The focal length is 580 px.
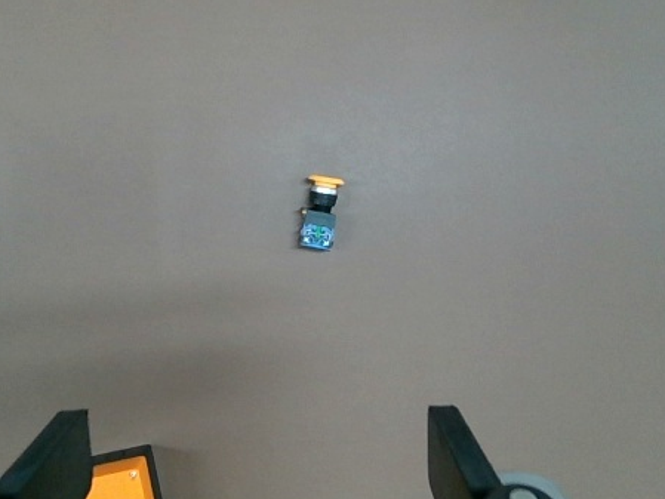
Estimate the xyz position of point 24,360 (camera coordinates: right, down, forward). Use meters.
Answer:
(-0.333, 0.120, 0.605)

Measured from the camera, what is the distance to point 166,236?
0.614m

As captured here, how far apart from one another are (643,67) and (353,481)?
1.873ft

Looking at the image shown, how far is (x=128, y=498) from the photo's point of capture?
0.564 metres

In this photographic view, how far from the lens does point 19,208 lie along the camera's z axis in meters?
0.595

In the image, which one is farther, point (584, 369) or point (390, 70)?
point (584, 369)

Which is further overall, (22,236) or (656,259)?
(656,259)

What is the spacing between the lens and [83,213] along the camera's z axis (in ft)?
1.977

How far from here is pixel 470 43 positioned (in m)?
0.635

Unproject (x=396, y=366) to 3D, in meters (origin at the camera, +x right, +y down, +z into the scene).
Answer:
(0.069, 0.128, 0.650)

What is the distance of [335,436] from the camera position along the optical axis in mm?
648

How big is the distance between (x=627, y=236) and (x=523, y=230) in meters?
0.121

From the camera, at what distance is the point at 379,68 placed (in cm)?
62.7

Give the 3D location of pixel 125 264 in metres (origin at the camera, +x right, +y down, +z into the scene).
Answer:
(-0.225, 0.016, 0.611)

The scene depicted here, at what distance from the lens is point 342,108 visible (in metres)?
0.625

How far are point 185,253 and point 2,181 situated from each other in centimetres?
21.3

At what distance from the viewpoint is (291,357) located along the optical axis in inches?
25.07

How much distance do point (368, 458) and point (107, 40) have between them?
0.541m

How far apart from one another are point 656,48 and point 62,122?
671mm

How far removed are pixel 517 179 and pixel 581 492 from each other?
1.186ft
